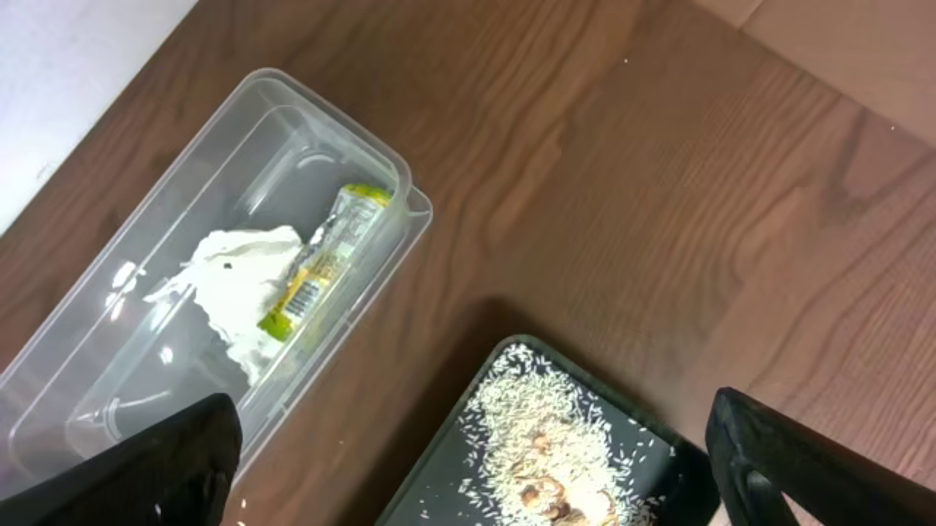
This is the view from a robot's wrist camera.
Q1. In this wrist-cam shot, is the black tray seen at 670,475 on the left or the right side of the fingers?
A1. Right.

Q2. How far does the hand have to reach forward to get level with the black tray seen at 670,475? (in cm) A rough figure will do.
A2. 19cm.

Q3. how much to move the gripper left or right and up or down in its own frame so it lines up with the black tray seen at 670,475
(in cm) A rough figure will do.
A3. 16cm right, then 23cm down.

